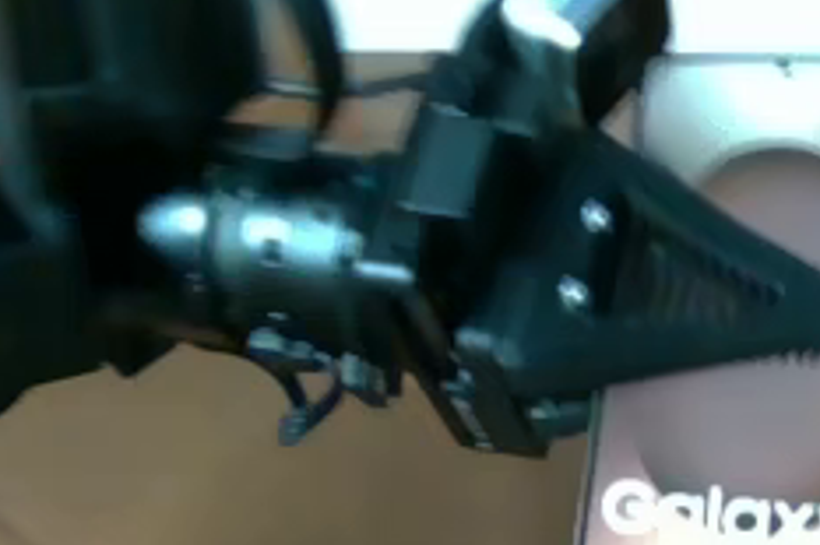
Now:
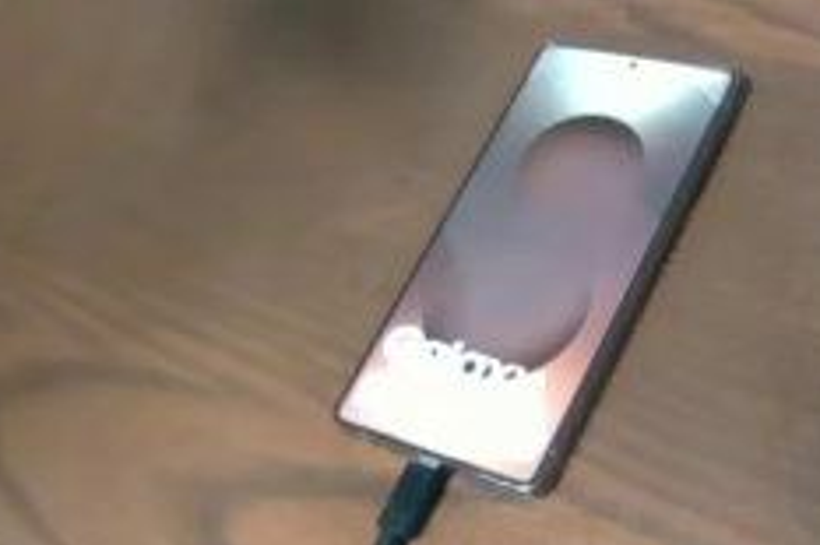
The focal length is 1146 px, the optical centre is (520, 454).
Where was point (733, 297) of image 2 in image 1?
out of view
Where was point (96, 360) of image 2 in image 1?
out of view
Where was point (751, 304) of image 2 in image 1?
out of view
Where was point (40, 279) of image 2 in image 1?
out of view
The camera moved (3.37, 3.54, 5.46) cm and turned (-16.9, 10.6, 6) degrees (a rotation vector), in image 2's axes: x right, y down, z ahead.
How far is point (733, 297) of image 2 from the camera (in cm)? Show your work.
Same point in image 1: out of view, so can't triangulate
Depth by eye ≈ 35.3 cm
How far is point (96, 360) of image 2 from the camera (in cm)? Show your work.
Same point in image 1: out of view, so can't triangulate
Depth by eye ≈ 41.0 cm
